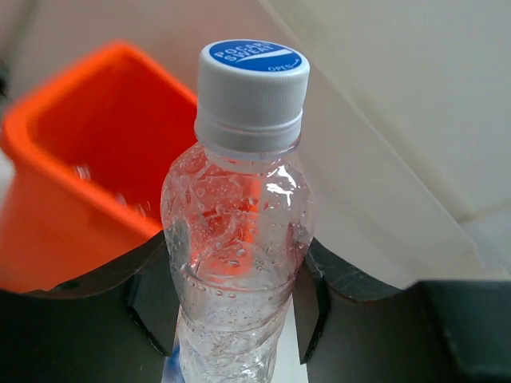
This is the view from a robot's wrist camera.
**Question:** Could you tell me how far to the left or right the bottle at (238, 215) is from the fingers? Use a full sentence.
**Answer:** The sideways correction needed to align the end effector with the bottle at (238, 215) is 0.2 cm right.

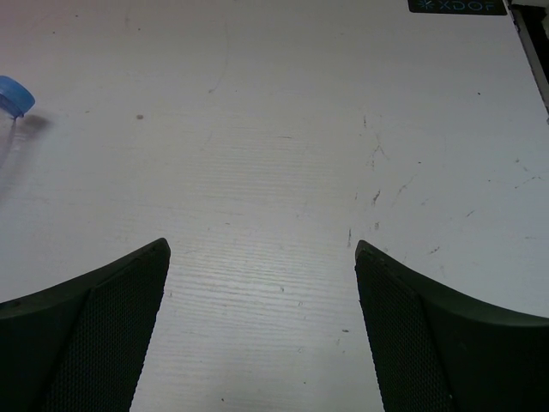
**Question:** Could you tell me how far to the left or right the blue cap at (15, 99) is from the fingers? Use a full sentence.
**Answer:** The sideways correction needed to align the end effector with the blue cap at (15, 99) is 22.1 cm left.

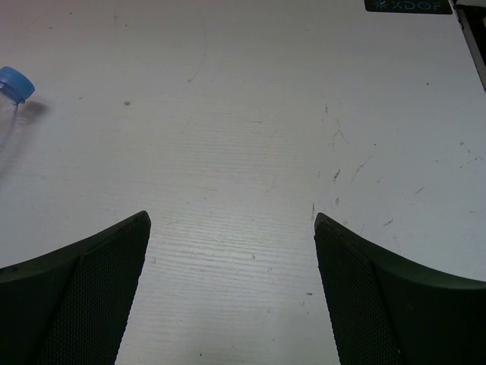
**Question:** Could you tell me how far to the left or right the blue cap at (16, 85) is from the fingers? Use a full sentence.
**Answer:** The sideways correction needed to align the end effector with the blue cap at (16, 85) is 21.8 cm left.

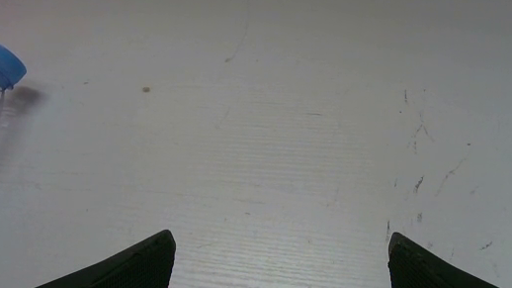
**Question:** Could you tell me how far to the left or right the blue cap at (0, 64) is from the fingers? Use a full sentence.
**Answer:** The sideways correction needed to align the end effector with the blue cap at (0, 64) is 21.8 cm left.

